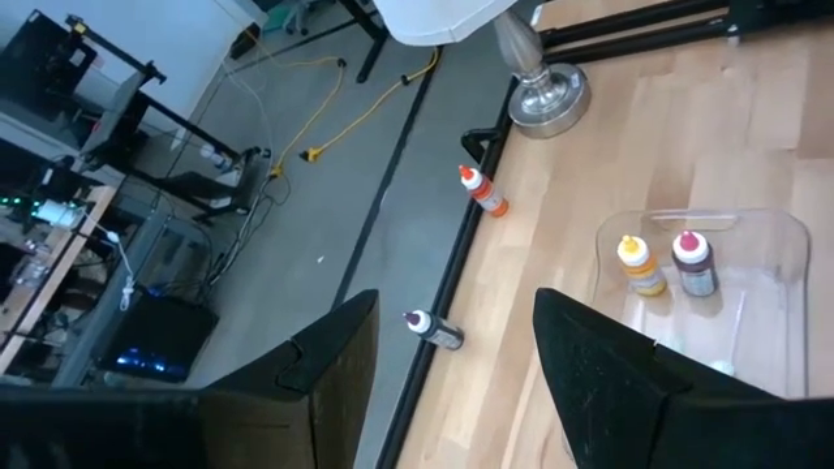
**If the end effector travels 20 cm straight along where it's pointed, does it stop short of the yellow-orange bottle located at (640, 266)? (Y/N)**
Y

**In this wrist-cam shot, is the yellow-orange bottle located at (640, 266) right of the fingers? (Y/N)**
Y

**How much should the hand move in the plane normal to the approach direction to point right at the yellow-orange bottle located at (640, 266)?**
right: 21.3 cm / down: 11.7 cm

